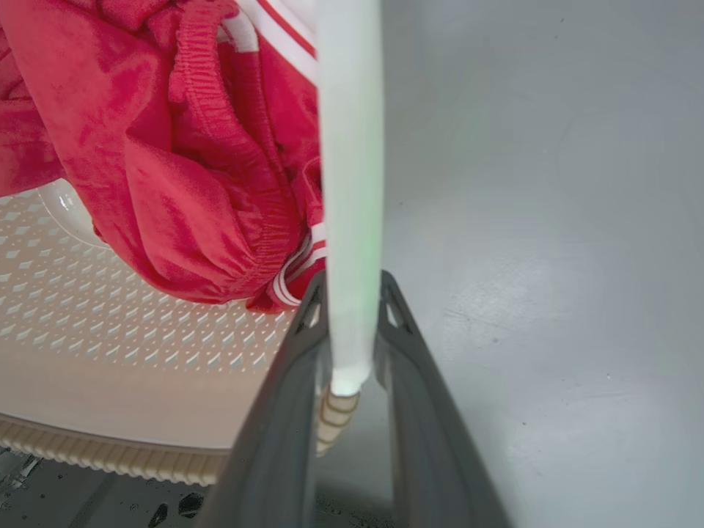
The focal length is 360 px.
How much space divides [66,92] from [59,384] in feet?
0.517

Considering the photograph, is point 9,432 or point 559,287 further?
point 559,287

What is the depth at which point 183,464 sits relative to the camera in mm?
133

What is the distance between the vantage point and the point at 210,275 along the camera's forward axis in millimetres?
192

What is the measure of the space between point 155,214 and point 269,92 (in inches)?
3.45

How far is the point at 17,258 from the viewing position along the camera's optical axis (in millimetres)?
217

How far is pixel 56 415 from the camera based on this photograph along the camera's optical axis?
15.0 centimetres

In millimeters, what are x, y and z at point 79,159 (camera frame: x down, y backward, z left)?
(-61, -206, 160)

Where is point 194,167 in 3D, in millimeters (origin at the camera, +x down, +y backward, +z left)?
(-47, -174, 77)

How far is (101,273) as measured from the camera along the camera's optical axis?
231mm

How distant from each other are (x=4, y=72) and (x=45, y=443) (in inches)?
8.20

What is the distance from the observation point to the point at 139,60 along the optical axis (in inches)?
7.07

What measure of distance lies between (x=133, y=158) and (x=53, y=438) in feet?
0.411

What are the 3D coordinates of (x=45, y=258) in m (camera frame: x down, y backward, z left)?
(-0.004, -0.225, 0.197)

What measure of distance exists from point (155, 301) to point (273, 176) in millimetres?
110

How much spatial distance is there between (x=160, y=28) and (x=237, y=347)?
17.0 centimetres

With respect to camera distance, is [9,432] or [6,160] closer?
[9,432]

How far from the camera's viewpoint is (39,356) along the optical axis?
184 mm

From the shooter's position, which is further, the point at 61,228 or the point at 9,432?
the point at 61,228

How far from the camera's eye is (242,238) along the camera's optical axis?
183mm

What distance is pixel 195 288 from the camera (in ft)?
0.658
